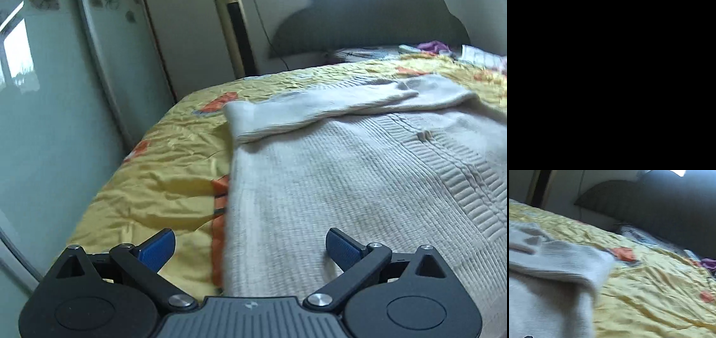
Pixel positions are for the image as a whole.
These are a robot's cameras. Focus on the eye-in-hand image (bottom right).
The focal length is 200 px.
Q: Looking at this photo, is the folded sleeve near (562, 261) or the point at (706, 202) farther from where the picture was taken?
A: Farther: the point at (706, 202)
Q: Which is the closer of the two, the yellow bedspread near (660, 304) or the dark headboard near (687, 198)?
A: Closer: the yellow bedspread
Q: Say which is more distant from the camera: the point at (660, 196) or the point at (671, 256).
A: I'd go with the point at (660, 196).
Q: Can you tell how far the point at (678, 175) is from the camera in m? A rough figure will do.
A: Around 1.6 m.
Q: Quick one: depth of the point at (610, 179) in m? A rough figure will do.
A: 1.6 m from the camera.
Q: From this vantage point, how far off is the point at (581, 273) in m? A rough figure will do.
A: 0.3 m.
